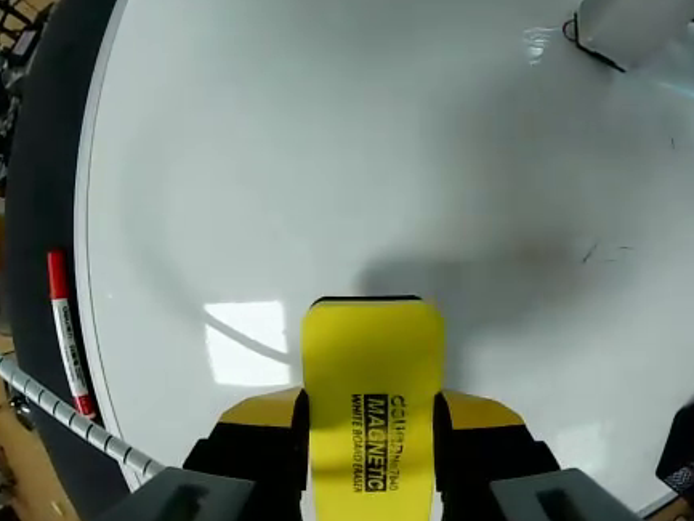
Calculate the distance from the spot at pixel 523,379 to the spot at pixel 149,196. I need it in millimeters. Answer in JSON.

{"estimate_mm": 250}

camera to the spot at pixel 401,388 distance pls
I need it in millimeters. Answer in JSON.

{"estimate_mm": 100}

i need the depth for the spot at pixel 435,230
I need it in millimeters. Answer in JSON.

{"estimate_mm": 171}

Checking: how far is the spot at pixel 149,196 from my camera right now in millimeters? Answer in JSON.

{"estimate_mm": 185}

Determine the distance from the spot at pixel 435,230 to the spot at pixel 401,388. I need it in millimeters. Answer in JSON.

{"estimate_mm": 95}

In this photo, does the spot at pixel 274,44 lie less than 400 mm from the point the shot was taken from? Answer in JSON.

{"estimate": true}

